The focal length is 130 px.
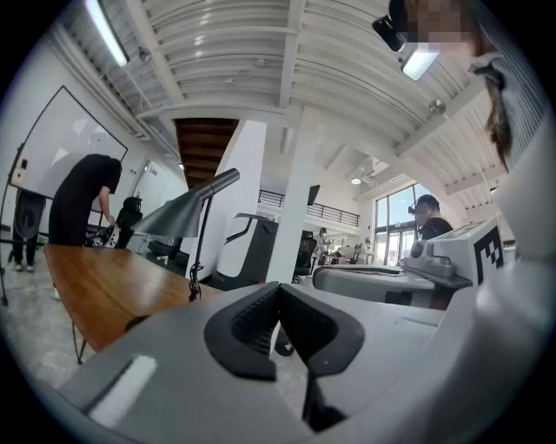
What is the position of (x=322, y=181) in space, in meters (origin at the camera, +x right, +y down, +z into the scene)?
(2.532, -2.148, 6.945)

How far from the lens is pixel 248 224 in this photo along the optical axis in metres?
1.626

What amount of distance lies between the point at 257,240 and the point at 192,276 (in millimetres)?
1239

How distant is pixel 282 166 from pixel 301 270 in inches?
196.71

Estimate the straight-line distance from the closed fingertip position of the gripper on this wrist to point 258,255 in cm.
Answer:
149.1

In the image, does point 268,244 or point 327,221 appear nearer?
point 268,244

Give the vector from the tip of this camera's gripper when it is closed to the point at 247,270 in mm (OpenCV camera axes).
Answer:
(-369, 549, 1382)

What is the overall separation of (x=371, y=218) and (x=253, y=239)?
7.546m

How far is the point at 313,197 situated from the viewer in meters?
2.061

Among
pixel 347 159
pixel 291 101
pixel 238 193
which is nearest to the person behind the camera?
pixel 291 101

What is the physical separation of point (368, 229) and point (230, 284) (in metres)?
7.723

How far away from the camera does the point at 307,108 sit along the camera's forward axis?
4.840ft

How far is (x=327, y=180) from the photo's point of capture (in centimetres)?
698.3

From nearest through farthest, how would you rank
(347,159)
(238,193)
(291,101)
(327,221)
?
1. (291,101)
2. (238,193)
3. (347,159)
4. (327,221)

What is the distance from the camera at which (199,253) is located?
0.346m

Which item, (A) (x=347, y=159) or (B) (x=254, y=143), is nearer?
(B) (x=254, y=143)

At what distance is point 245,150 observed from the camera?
6.623 ft

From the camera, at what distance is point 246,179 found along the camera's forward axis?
8.390 feet

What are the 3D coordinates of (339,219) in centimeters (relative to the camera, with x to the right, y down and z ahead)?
(350.9, -1.0, 702.9)

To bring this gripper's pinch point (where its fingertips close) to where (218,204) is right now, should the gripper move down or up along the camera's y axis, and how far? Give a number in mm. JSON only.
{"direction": "up", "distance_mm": 249}

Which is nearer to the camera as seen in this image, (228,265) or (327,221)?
(228,265)

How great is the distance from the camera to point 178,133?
1.934m

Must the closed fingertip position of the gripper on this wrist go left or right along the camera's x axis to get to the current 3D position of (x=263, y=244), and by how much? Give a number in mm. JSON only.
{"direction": "left", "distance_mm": 173}

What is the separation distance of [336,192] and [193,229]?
778.1 centimetres

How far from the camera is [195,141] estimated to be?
83.17 inches

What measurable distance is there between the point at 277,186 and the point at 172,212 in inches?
276.15

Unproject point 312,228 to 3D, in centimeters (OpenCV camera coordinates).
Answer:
(186.7, 45.6, 685.3)
